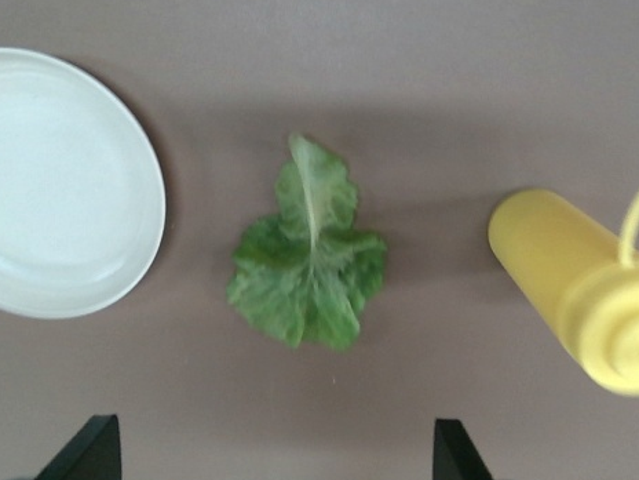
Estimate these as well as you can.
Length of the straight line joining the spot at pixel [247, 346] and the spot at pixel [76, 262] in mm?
153 millimeters

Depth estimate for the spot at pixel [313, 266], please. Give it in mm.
402 millimeters

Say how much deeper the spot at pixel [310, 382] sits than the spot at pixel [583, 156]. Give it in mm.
76 millimeters

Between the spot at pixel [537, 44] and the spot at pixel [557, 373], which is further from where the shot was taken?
the spot at pixel [557, 373]

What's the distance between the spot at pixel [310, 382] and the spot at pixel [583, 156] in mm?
282 millimeters

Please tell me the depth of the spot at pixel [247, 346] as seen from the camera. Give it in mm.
451 millimeters

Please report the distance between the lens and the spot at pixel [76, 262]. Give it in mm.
419 millimeters

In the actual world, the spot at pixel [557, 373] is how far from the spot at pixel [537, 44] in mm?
268 millimeters

